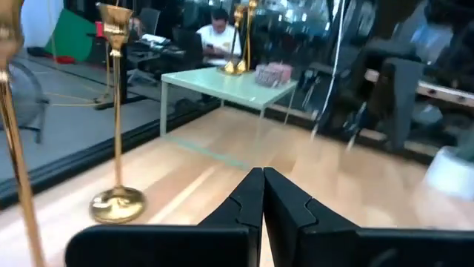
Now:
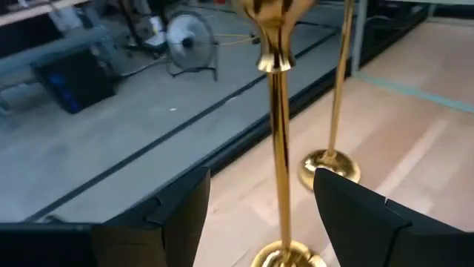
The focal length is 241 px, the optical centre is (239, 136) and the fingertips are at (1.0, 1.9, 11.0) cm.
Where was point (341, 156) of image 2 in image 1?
[134, 191]
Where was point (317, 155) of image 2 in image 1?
[112, 190]
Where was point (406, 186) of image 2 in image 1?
[178, 209]
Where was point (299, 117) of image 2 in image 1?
[108, 163]
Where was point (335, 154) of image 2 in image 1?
[124, 188]
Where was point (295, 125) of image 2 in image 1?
[102, 170]
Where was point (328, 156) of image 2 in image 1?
[116, 188]
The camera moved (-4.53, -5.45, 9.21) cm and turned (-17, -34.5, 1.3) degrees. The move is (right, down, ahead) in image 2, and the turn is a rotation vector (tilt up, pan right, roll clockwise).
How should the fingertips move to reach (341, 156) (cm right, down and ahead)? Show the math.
Match in image 1: (134, 191)
Lens distortion: small
Without the rotation = (134, 191) rotated by (17, 34.5, -1.3) degrees = (288, 116)
Parallax in x = 288 − 341 = -53 px
Pixels from centre = 288 − 239 = 49 px
Depth = (focal length × move right − pixels from centre × move ahead) ÷ parallax = (241 × (-4.53) − 49 × 9.21) ÷ (-53) = (-1091.73 − 451.29) ÷ (-53) = -1543.02 ÷ (-53) = 29.1 cm
Right of the camera ≈ 12.5 cm
Down from the camera ≈ 2.5 cm
From the fingertips = (right, down, depth) − fingertips = (12.5, 2.5, 29.1) − (1.0, 1.9, 11.0) = (11.5, 0.6, 18.1) cm
Between the fingers? no
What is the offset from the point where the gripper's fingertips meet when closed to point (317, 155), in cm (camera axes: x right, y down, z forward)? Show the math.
Match in image 1: (112, 190)
Lens distortion: small
Without the rotation = (112, 190) rotated by (17, 34.5, -1.3) degrees = (269, 115)
Parallax in x = 269 − 317 = -48 px
Pixels from centre = 269 − 239 = 30 px
Depth = (focal length × move right − pixels from centre × move ahead) ÷ parallax = (241 × (-4.53) − 30 × 9.21) ÷ (-48) = (-1091.73 − 276.3) ÷ (-48) = -1368.03 ÷ (-48) = 28.5 cm
Right of the camera = (x − centre x) × depth ÷ focal length = (317 − 239) × 28.5 ÷ 241 = 9.2 cm
Down from the camera = (y − centre y) × depth ÷ focal length = (155 − 136) × 28.5 ÷ 241 = 2.2 cm
From the fingertips = (right, down, depth) − fingertips = (9.2, 2.2, 28.5) − (1.0, 1.9, 11.0) = (8.2, 0.3, 17.5) cm
Between the fingers? no
